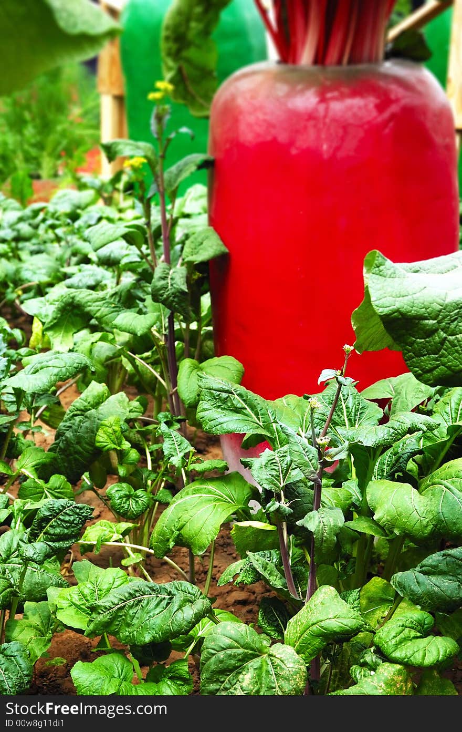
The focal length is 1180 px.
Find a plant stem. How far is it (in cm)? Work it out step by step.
Position in the image: (286, 562)
Edges: (277, 521), (295, 599)
Apparent size = √((295 - 277)² + (599 - 521)²) = 80 px
Physical size ≈ 8.8 cm
Distance from the camera = focal length × physical size / apparent size = 1180 × 8.8 / 80 = 129.8 cm
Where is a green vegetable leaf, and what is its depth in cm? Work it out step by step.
Position in the image: (149, 612)
Edges: (89, 624), (210, 603)
Apparent size = √((210 - 89)² + (624 - 603)²) = 123 px
Physical size ≈ 13.3 cm
Distance from the camera = focal length × physical size / apparent size = 1180 × 13.3 / 123 = 127.6 cm
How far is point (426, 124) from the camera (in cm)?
166.4
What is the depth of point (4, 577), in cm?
132.0
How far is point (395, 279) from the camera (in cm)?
118.2
